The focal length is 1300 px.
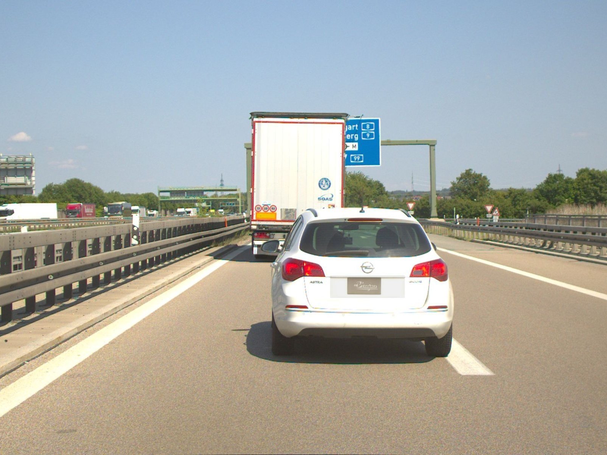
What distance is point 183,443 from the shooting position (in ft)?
27.2

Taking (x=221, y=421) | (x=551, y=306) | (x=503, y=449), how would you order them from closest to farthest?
1. (x=503, y=449)
2. (x=221, y=421)
3. (x=551, y=306)

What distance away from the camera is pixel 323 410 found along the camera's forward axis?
9617 mm

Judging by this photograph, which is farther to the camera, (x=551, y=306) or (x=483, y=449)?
(x=551, y=306)

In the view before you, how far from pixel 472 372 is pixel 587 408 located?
2.16 m

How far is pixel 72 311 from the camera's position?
1734cm

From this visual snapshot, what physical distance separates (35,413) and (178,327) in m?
6.47

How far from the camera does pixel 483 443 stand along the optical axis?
8378mm

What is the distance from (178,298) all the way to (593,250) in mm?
22837

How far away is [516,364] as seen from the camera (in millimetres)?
12613

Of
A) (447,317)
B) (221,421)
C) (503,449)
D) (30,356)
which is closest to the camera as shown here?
(503,449)

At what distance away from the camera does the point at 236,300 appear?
20.3 meters

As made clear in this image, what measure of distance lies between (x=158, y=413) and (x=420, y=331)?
9.40ft

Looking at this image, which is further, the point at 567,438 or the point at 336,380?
the point at 336,380

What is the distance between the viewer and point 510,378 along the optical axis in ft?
38.0

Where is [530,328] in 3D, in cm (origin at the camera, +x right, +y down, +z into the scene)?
(283, 126, 1625)

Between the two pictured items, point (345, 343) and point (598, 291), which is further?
point (598, 291)

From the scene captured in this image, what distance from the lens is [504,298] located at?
70.8ft

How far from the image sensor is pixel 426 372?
11865 mm

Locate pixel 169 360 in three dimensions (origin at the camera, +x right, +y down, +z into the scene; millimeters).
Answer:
(-1302, 1275, 12576)

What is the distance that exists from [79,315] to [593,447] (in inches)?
372

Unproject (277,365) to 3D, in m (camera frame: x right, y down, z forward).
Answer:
(-0.25, 1.29, 12.28)

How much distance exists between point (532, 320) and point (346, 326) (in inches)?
267
